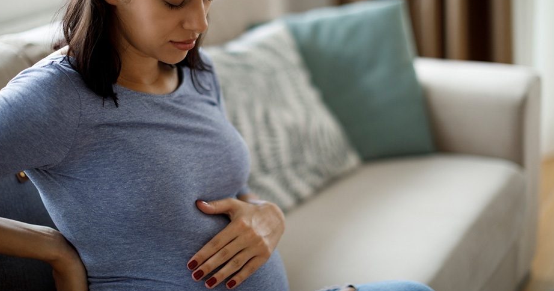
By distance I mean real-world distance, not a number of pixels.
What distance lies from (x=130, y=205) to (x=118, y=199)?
0.02m

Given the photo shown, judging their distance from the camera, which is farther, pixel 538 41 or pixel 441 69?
pixel 538 41

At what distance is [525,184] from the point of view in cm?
213

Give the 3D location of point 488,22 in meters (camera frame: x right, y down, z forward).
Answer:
(0.88, -0.51, 3.10)

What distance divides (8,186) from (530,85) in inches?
58.7

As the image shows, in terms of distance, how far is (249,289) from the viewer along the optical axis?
1.25 metres

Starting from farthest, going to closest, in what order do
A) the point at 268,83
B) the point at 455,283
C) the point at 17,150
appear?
the point at 268,83, the point at 455,283, the point at 17,150

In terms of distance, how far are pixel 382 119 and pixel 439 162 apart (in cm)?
21

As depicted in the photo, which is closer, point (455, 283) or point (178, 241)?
point (178, 241)

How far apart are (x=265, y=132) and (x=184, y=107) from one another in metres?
0.62

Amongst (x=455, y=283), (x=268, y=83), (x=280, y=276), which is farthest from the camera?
(x=268, y=83)

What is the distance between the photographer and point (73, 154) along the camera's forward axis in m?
1.10

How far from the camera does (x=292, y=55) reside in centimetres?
212

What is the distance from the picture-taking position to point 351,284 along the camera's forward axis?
149 centimetres

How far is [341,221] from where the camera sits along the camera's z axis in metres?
1.83

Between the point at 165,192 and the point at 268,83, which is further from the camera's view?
the point at 268,83

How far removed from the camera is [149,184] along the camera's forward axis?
45.4 inches

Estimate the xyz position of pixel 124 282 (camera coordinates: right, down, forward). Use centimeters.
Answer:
(-24, 22, 119)

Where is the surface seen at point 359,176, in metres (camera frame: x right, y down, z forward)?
(0.23, 0.09, 2.11)

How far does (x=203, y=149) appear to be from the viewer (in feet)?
4.15

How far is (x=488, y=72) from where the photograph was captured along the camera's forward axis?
7.31 feet

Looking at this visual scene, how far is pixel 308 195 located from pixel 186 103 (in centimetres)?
73

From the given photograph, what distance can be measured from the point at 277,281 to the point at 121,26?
0.51 metres
